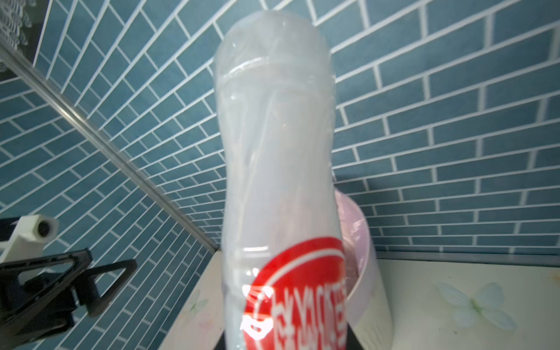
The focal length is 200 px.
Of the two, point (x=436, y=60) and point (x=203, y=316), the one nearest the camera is point (x=436, y=60).
